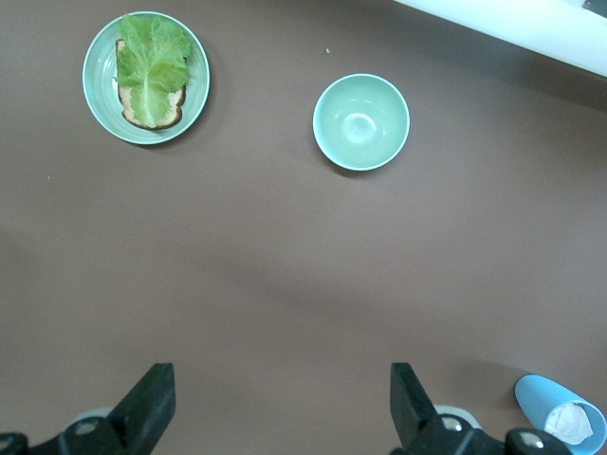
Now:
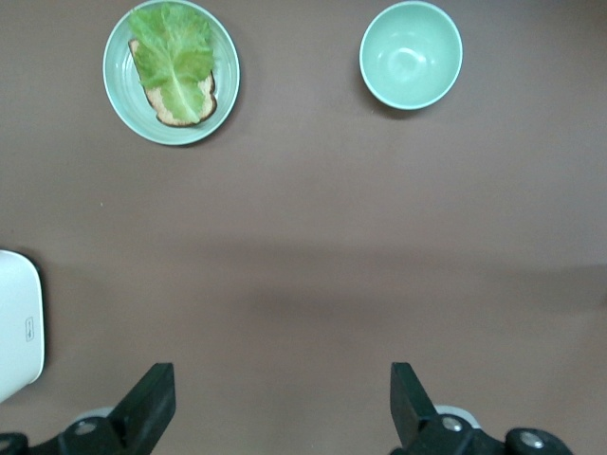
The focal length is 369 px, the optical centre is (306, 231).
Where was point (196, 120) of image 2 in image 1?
[152, 126]
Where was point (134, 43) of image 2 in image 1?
[121, 42]
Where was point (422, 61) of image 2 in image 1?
[375, 129]
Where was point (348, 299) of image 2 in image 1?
[255, 331]
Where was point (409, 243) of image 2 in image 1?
[325, 293]
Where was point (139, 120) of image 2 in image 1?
[106, 112]
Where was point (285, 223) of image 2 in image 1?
[214, 242]
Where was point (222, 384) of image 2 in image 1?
[112, 383]
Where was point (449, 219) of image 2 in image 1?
[368, 280]
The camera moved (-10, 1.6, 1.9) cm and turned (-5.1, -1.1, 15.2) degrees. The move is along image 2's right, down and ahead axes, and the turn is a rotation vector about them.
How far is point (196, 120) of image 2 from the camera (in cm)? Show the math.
Match in image 1: (152, 126)
Lens distortion: small
Without the rotation = (152, 126) rotated by (5.1, 1.1, -15.2) degrees = (130, 135)
Parallax in x = 130 - 196 = -66 px
Pixels from centre = 130 - 306 = -176 px
Depth = (focal length * move right - pixels from centre * move ahead) / parallax = (369 * (-10) - (-176) * 1.9) / (-66) = (-3690 - (-334.4)) / (-66) = -3355.6 / (-66) = 50.8 cm
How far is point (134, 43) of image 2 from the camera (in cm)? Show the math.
Match in image 1: (121, 42)
Lens distortion: small
Without the rotation = (121, 42) rotated by (5.1, 1.1, -15.2) degrees = (73, 59)
Parallax in x = 73 - 134 = -61 px
Pixels from centre = 73 - 306 = -233 px
Depth = (focal length * move right - pixels from centre * move ahead) / parallax = (369 * (-10) - (-233) * 1.9) / (-61) = (-3690 - (-442.7)) / (-61) = -3247.3 / (-61) = 53.2 cm
